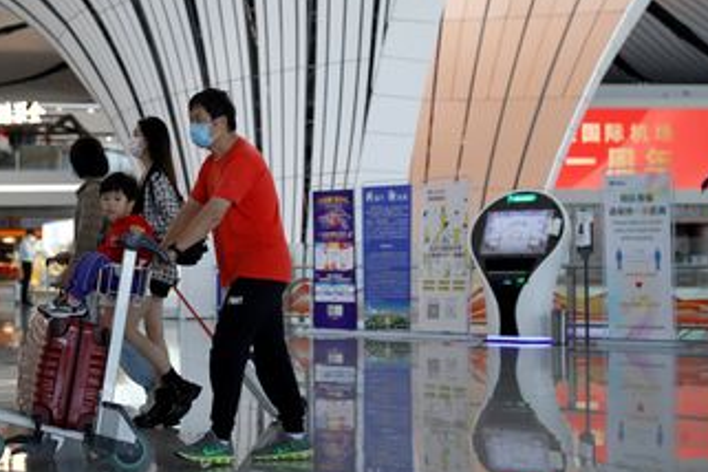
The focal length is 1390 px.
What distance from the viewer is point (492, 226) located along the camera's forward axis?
50.7ft

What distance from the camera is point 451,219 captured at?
53.1 ft

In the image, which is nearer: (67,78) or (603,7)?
(603,7)

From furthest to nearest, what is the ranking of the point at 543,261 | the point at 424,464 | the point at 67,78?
the point at 67,78 > the point at 543,261 > the point at 424,464

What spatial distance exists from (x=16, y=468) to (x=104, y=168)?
1524 millimetres

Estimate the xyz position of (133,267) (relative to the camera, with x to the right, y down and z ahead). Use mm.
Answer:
(-873, 127, 5457)

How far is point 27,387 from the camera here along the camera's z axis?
18.4 ft

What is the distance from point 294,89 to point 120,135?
25.2ft

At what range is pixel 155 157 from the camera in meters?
6.36

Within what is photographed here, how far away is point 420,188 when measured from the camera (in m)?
16.4

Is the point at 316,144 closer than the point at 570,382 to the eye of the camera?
No

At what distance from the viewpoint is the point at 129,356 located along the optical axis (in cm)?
699

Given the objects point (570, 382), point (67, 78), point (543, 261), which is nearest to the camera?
point (570, 382)

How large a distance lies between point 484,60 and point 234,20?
158 inches

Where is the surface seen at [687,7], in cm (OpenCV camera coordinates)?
(887, -614, 3843)

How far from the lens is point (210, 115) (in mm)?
5671

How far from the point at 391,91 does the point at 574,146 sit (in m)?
19.2

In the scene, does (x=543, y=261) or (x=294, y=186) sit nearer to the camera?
(x=543, y=261)

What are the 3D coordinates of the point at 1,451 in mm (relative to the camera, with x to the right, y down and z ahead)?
(-1364, 834, 5298)

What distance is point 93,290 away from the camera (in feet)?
18.5

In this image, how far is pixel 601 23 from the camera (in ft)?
70.4

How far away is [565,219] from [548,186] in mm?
6580

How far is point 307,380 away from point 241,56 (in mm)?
11271
